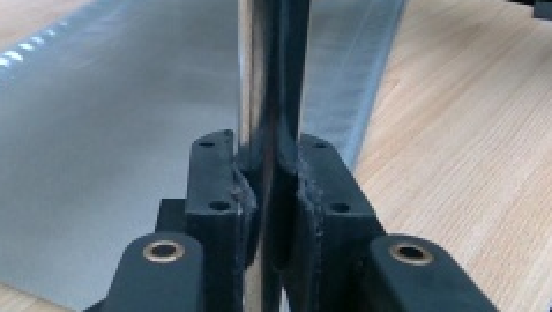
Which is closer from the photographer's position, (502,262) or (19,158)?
(502,262)

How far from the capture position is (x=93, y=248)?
0.21 m

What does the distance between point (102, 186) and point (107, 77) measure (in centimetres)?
12.7

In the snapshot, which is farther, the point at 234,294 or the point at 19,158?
the point at 19,158

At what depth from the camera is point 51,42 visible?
394mm

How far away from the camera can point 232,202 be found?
81 mm

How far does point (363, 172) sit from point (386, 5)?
0.910 ft

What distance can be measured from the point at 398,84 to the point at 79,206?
0.760 ft

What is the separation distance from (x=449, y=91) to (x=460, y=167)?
90 millimetres

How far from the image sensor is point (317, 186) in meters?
0.09

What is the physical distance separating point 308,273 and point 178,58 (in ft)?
1.06

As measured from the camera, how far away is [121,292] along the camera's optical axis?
0.202ft

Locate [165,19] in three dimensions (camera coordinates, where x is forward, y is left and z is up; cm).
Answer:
(44.5, 10.1, 12.4)

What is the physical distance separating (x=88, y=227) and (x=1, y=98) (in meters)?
0.15

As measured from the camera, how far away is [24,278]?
198 mm

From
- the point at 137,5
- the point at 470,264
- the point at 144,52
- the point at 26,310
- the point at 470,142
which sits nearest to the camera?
the point at 26,310

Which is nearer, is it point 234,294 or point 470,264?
point 234,294

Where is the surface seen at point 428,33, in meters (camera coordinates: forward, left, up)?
(0.442, -0.127, 0.104)

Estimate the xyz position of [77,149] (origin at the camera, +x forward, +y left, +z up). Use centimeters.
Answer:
(27.6, 11.4, 0.4)

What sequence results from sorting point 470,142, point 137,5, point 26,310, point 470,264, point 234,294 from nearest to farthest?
point 234,294 → point 26,310 → point 470,264 → point 470,142 → point 137,5

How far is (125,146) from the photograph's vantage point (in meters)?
0.28

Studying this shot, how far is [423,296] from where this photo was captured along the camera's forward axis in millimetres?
65

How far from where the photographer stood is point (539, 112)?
0.34 meters
